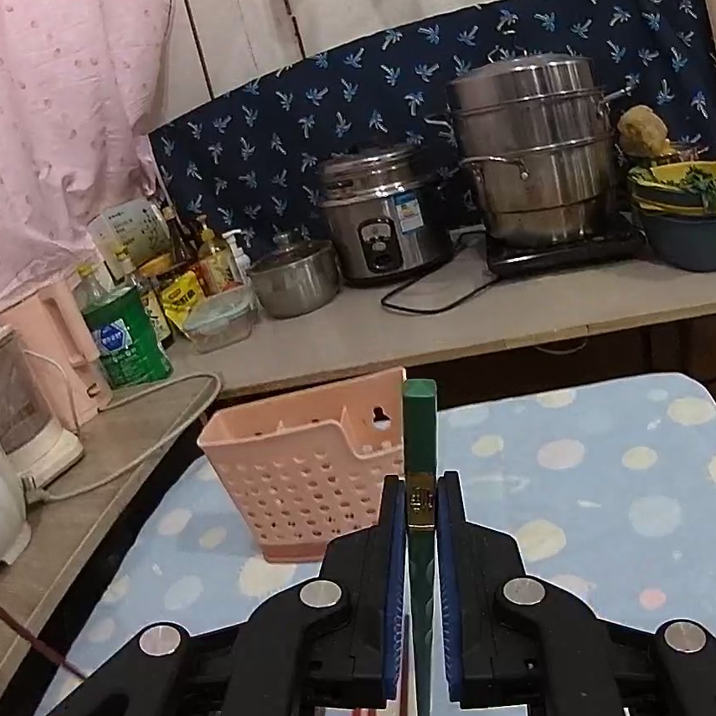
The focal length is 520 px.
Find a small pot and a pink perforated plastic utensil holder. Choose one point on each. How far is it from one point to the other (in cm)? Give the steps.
Small pot: at (296, 280), depth ≈ 98.3 cm
Pink perforated plastic utensil holder: at (301, 461), depth ≈ 41.1 cm
Difference across the image ≈ 28.4 cm
Depth difference = 98.3 − 41.1 = 57.2 cm
Distance = √(difference across the image² + depth difference²) = √(28.4² + 57.2²) = 63.9 cm
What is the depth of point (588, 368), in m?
0.812
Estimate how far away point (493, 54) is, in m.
1.014
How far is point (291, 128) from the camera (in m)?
1.153
